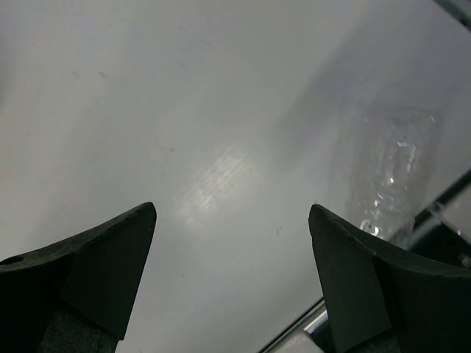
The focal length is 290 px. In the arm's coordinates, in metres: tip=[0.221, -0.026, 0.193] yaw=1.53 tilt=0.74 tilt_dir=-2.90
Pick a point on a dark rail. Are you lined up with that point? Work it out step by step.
Dark rail: pixel (455, 189)
Where the gripper would land if it went straight down: (277, 165)
Offset right in the image ≈ 0.179 m
Offset up in the image ≈ -0.019 m
Image right, in the arm's axes = (cos(yaw), sin(yaw)) = (cos(1.53), sin(1.53)) = (0.041, 0.999)
Image up, in the arm's axes = (-sin(yaw), cos(yaw)) = (-0.999, 0.041)
Move = offset right × image right + offset up × image up = 0.179 × (0.041, 0.999) + (-0.019) × (-0.999, 0.041) = (0.026, 0.178) m
New position = tip + move = (0.221, -0.026) + (0.026, 0.178) = (0.247, 0.152) m
Length of the move = √(0.026² + 0.178²) = 0.180 m
Lined up (within 0.02 m)? 0.180 ≥ 0.02, so no
